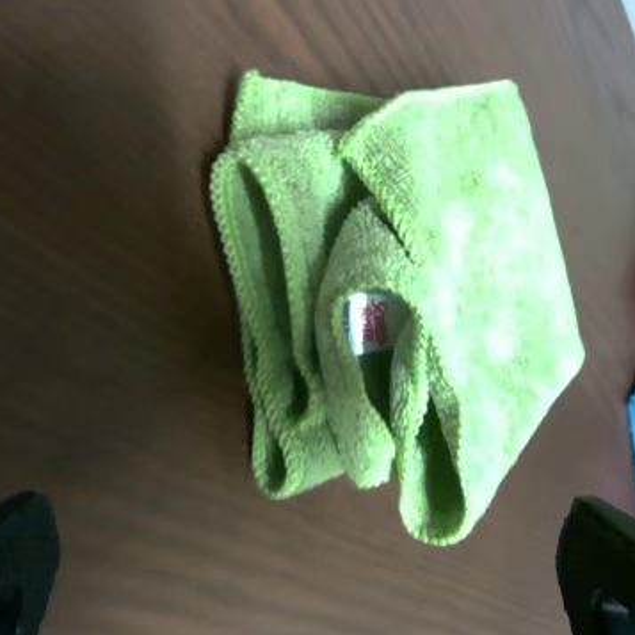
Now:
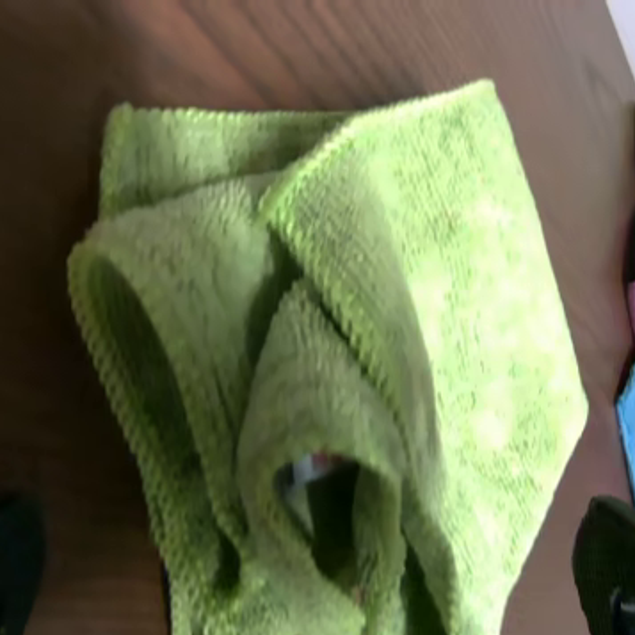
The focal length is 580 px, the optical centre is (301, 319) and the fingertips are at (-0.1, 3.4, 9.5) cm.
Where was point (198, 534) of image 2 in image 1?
[280, 373]
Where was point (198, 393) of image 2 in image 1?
[294, 258]
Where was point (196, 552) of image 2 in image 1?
[278, 386]
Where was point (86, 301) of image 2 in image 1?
[222, 194]
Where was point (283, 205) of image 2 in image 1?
[356, 144]
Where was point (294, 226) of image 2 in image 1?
[363, 159]
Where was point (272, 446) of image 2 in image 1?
[345, 283]
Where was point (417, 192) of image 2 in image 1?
[450, 153]
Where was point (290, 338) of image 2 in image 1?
[357, 229]
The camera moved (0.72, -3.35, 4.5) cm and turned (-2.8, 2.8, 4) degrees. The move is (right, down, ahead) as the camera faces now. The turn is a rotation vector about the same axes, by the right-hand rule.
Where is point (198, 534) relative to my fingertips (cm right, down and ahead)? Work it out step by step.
Match in image 1: (280, 373)
Lens distortion: small
Without the rotation = (280, 373) rotated by (2.8, -2.8, -4) degrees = (255, 347)
Shift in y = 347 − 534 = -187 px
Pixels from centre = 347 − 319 = 28 px
Depth = (focal length × move down − pixels from centre × move ahead) / shift = (580 × (-3.35) − 28 × 4.5) / (-187) = (-1943 − 126) / (-187) = -2069 / (-187) = 11.1 cm
Right of the camera = (x − centre x) × depth / focal length = (198 − 301) × 11.1 / 580 = -2.0 cm
Down from the camera = (y − centre y) × depth / focal length = (534 − 319) × 11.1 / 580 = 4.1 cm
Offset = (right, down, depth) − fingertips = (-2.0, 4.1, 11.1) − (-0.1, 3.4, 9.5) = (-1.9, 0.7, 1.6) cm
Would closing now pinch that exact spot? maybe
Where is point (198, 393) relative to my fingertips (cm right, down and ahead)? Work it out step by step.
Match in image 1: (294, 258)
Lens distortion: small
Without the rotation = (294, 258) rotated by (2.8, -2.8, -4) degrees = (260, 231)
Shift in y = 231 − 393 = -162 px
Pixels from centre = 231 − 319 = -88 px
Depth = (focal length × move down − pixels from centre × move ahead) / shift = (580 × (-3.35) − (-88) × 4.5) / (-162) = (-1943 − (-396)) / (-162) = -1547 / (-162) = 9.5 cm
Right of the camera = (x − centre x) × depth / focal length = (198 − 301) × 9.5 / 580 = -1.7 cm
Down from the camera = (y − centre y) × depth / focal length = (393 − 319) × 9.5 / 580 = 1.2 cm
Offset = (right, down, depth) − fingertips = (-1.7, 1.2, 9.5) − (-0.1, 3.4, 9.5) = (-1.6, -2.2, 0.0) cm
Would closing now pinch that exact spot? no
